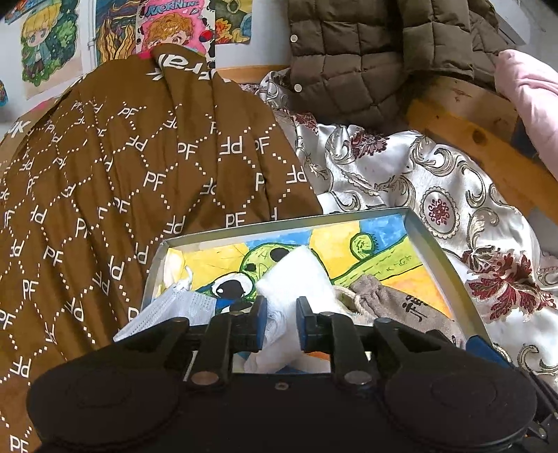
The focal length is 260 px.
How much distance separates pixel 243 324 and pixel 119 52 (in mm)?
940

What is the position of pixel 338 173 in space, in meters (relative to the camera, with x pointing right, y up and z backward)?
(0.099, 0.120, -0.445)

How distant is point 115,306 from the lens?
0.267 m

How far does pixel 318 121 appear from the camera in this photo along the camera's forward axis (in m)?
0.572

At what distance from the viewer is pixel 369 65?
0.423 m

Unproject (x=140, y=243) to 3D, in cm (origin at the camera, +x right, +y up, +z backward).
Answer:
(-19.5, -0.2, -32.2)

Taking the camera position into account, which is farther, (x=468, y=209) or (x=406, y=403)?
(x=468, y=209)

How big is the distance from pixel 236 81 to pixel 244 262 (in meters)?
0.708

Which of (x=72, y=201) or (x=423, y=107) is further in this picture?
(x=423, y=107)

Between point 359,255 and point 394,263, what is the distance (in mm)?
49

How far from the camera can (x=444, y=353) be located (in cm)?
6.3

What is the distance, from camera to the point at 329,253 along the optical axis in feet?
1.107

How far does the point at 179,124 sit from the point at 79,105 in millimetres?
263

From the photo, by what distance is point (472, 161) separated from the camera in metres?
0.333

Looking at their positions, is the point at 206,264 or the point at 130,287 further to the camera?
the point at 206,264

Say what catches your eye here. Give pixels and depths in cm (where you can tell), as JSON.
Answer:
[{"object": "white cloth", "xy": [296, 279]}, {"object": "tray", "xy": [436, 251], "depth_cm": 29.3}]

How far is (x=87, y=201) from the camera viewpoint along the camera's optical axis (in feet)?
0.951

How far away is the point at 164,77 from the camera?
40.4 centimetres
